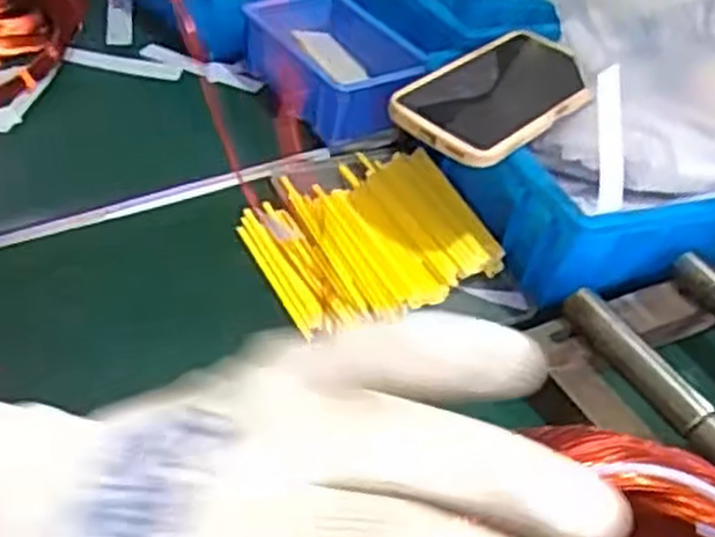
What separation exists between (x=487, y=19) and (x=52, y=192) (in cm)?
35.7

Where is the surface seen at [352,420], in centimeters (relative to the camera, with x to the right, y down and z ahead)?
(-0.2, 3.3, 19.0)

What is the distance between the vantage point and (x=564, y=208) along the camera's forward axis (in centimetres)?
55.0

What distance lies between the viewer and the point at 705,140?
0.569 metres

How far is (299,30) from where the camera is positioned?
2.434 feet

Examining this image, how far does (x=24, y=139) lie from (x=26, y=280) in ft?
0.465

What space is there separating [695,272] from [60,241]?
1.356 ft

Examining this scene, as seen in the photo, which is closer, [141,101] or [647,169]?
[647,169]

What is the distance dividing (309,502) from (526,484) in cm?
4.4

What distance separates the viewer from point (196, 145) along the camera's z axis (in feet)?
2.121

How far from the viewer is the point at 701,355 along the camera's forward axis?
611mm

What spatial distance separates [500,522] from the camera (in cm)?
17.2

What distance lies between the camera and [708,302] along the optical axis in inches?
22.88

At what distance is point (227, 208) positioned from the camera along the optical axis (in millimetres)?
619

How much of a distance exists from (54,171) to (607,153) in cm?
36.6

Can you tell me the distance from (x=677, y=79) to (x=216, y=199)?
12.10 inches

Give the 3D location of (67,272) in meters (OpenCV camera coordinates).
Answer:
(-0.190, 0.003, 0.552)

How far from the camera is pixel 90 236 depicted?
1.878ft

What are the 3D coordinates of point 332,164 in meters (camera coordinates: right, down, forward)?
(-0.020, -0.077, 0.649)
